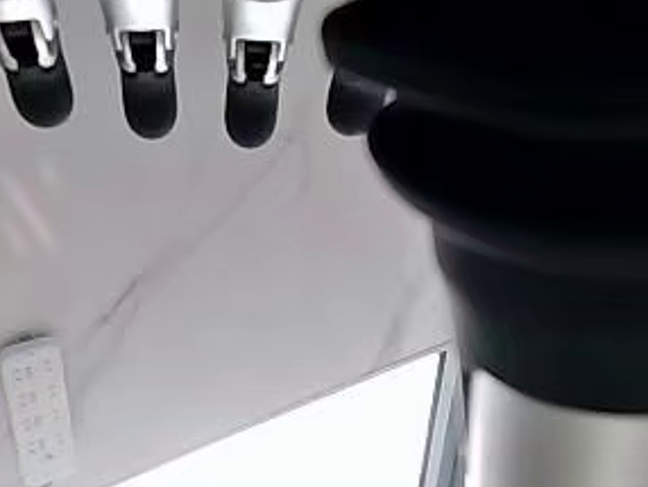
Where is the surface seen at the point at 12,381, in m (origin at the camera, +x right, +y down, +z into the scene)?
(-0.369, 0.163, 0.784)

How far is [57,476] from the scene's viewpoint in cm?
88.8

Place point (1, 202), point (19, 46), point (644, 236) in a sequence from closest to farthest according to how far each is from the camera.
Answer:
point (644, 236) → point (19, 46) → point (1, 202)

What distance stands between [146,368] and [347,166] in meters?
0.390

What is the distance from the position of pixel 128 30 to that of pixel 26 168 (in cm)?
61.3

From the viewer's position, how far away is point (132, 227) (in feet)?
2.660

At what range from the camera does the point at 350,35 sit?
0.068 m

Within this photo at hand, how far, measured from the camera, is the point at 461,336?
7.2 cm

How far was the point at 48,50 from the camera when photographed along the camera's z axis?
0.160 metres

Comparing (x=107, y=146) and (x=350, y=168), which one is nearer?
(x=107, y=146)

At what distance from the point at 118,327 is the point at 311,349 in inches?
13.40

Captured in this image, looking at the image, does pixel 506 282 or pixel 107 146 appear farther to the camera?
pixel 107 146

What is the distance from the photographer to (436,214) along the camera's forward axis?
63 millimetres

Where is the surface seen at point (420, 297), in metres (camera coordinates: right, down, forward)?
(0.158, 0.094, 1.194)

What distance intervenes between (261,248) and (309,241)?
0.078 meters

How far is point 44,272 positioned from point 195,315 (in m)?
0.224

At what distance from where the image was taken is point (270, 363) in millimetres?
1053

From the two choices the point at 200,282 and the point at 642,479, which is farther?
the point at 200,282

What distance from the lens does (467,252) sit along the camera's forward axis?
6.3 cm

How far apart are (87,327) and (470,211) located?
2.762 feet

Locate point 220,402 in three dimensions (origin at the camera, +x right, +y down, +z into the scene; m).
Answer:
(-0.159, 0.241, 1.029)

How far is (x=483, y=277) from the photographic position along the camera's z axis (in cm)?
6.2

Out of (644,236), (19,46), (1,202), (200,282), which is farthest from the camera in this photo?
(200,282)
